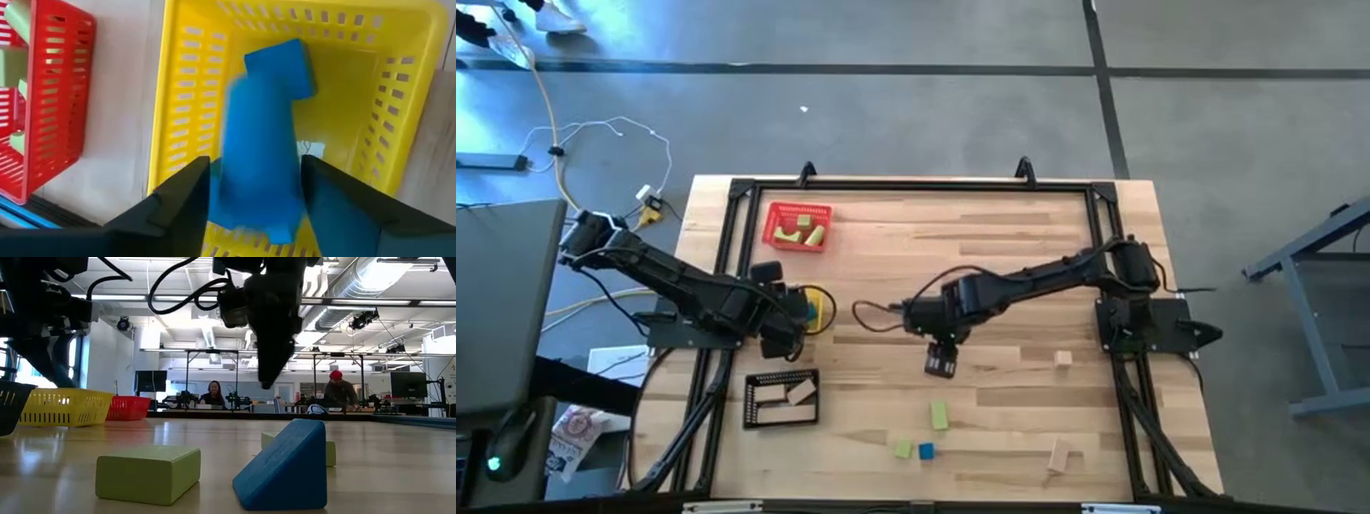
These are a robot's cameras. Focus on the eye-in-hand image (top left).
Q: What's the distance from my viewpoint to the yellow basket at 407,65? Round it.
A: 11 cm
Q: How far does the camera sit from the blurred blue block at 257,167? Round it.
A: 10 cm
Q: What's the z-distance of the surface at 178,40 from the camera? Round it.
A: 14 cm
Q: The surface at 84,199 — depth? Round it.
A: 27 cm
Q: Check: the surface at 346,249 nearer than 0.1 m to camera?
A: Yes
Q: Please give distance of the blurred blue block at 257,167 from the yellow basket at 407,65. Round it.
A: 8 cm
